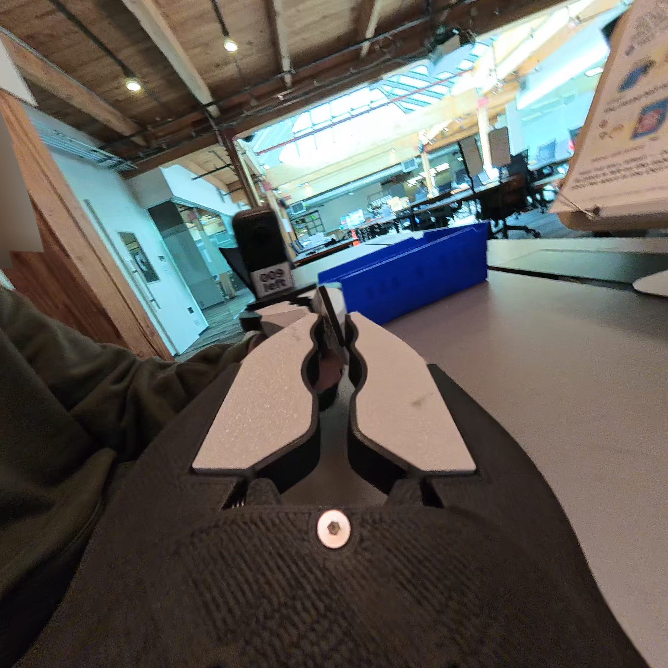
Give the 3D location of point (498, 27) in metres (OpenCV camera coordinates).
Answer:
(2.528, -4.727, 4.319)

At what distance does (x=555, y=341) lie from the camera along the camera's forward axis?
0.925 ft

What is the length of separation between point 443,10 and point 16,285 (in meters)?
5.619

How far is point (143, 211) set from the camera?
4930 mm

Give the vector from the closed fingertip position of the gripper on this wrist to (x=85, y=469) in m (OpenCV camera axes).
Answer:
(-0.278, 0.159, 0.169)

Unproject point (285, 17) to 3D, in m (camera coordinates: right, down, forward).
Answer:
(-0.592, -3.862, 3.417)

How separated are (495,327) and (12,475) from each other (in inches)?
21.05

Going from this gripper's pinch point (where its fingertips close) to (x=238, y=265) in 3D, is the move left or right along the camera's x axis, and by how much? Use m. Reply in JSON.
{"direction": "left", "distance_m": 0.457}

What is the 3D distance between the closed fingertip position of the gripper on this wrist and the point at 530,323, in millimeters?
298

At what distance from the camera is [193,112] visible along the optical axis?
13.709 feet

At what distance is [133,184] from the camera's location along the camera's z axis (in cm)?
478.9

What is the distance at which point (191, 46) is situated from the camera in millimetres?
3345

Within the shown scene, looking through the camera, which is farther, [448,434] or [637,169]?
[637,169]

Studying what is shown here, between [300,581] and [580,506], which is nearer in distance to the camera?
[300,581]

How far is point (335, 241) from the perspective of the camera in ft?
11.669

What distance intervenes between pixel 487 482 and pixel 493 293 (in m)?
0.457

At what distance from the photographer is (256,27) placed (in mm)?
3411

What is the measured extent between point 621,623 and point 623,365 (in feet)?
0.616

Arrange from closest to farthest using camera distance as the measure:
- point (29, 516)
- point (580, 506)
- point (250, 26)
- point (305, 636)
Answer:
point (305, 636), point (580, 506), point (29, 516), point (250, 26)

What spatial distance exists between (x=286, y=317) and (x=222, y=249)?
4.194 ft

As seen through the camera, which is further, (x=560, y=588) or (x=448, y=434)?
(x=448, y=434)

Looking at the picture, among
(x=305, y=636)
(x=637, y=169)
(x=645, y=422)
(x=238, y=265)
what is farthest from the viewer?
(x=238, y=265)

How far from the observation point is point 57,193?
2.439 ft

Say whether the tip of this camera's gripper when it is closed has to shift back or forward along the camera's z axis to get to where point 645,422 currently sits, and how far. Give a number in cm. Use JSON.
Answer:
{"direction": "forward", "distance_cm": 3.2}

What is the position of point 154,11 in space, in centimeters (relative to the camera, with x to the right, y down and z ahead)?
(-166.8, -300.4, 261.2)

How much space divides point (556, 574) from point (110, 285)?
40.93 inches

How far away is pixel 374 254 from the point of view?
2.166 ft
